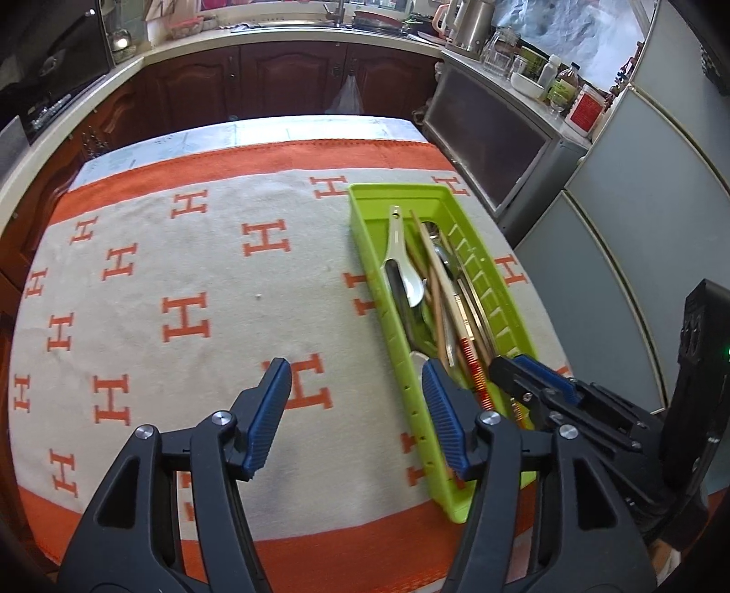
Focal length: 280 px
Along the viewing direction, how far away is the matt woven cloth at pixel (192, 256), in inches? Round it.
10 in
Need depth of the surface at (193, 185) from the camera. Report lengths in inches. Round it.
12 in
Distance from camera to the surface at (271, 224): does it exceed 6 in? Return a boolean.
True
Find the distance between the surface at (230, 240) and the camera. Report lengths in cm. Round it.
26 cm
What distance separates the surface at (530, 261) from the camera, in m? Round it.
0.64 m
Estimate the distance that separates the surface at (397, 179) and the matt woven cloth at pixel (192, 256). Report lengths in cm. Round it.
27 cm
